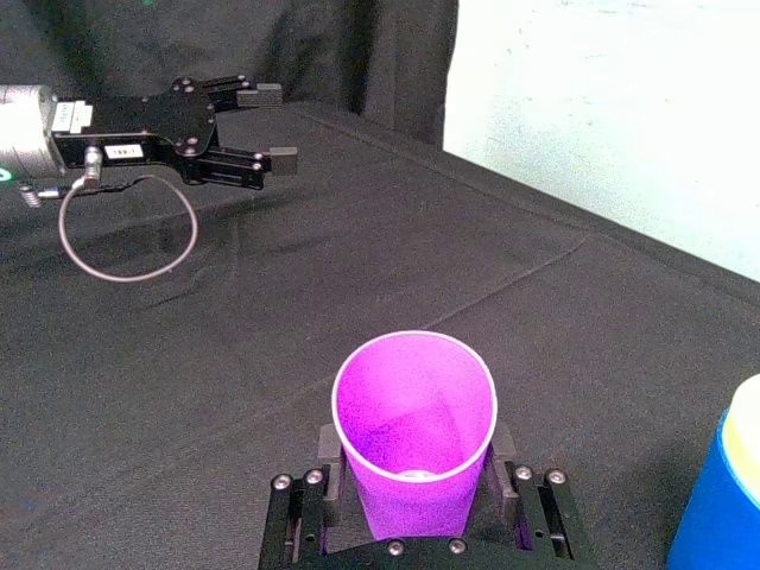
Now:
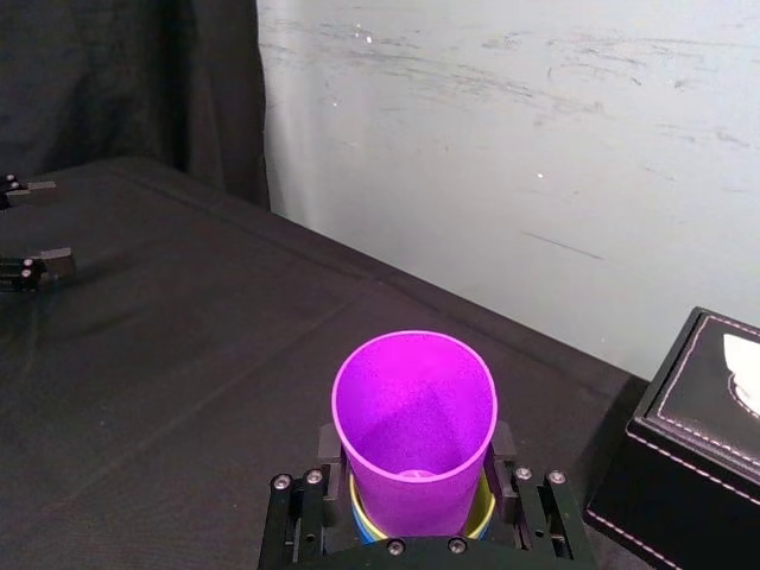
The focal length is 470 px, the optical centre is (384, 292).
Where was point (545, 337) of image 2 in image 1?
out of view
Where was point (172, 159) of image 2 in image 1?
[349, 106]
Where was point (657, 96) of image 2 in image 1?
out of view
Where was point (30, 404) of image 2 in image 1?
[236, 309]
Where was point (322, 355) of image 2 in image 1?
[545, 303]
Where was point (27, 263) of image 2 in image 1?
[257, 156]
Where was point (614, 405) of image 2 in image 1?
out of view
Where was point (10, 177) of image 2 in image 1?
[240, 77]
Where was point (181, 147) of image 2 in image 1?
[358, 95]
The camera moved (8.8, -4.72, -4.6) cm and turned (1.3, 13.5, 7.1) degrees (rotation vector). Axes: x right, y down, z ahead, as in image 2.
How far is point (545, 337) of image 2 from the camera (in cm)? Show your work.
In image 1: out of view, so can't triangulate
Estimated depth ≈ 42.0 cm
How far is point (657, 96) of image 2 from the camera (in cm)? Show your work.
In image 1: out of view, so can't triangulate
Estimated depth ≈ 50.0 cm
